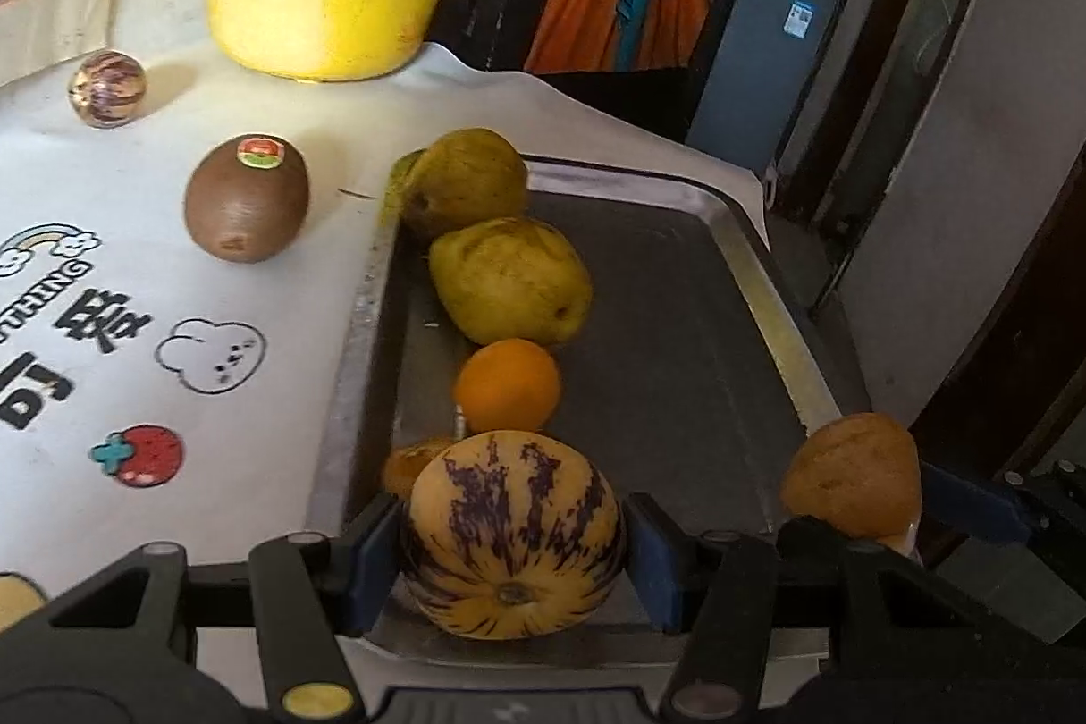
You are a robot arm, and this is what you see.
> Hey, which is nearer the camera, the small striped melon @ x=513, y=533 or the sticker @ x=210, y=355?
The small striped melon
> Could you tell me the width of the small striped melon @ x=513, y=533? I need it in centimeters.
Approx. 4.5 cm
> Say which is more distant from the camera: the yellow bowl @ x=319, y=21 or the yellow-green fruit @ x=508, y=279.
The yellow bowl
